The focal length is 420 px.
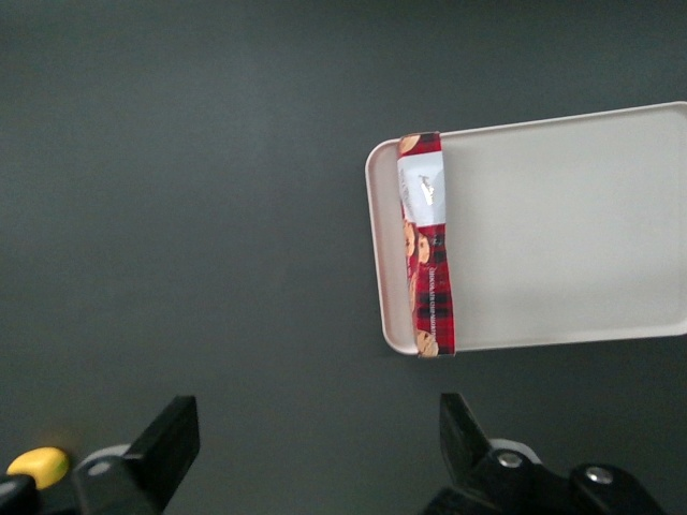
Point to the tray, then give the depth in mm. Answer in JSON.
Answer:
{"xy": [569, 225], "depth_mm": 467}

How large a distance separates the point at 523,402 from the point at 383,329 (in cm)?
19.5

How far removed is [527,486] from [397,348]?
396mm

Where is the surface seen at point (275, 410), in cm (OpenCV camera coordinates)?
(-9.2, 19.0, 53.5)

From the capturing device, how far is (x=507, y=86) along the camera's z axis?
1.482ft

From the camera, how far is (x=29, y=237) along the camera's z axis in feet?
1.754

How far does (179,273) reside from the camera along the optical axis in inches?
20.51

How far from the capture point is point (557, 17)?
1.435ft

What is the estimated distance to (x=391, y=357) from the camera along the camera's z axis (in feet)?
1.671

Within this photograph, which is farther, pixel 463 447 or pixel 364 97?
pixel 364 97

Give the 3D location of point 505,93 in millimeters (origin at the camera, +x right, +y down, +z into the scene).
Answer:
(174, -185, 453)

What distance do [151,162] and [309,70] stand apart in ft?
0.721

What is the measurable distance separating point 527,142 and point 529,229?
0.096m

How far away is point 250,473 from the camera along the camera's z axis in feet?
1.811

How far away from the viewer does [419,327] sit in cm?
41.8

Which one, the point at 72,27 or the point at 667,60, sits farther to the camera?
the point at 72,27

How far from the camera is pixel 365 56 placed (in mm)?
462

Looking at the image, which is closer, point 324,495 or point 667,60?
point 667,60

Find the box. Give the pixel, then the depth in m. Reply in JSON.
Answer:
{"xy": [425, 259], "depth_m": 0.406}
